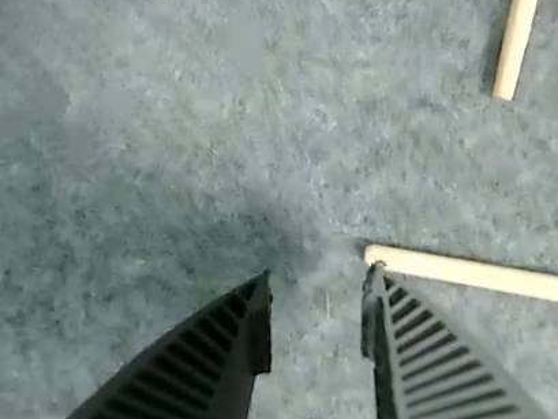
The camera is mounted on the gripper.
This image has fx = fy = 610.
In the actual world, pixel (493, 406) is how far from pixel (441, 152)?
roughly 7.0 cm
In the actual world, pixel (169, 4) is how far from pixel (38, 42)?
roughly 3.8 cm
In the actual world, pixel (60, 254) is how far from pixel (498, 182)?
roughly 11.3 cm
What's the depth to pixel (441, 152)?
It's 14.4 cm away.
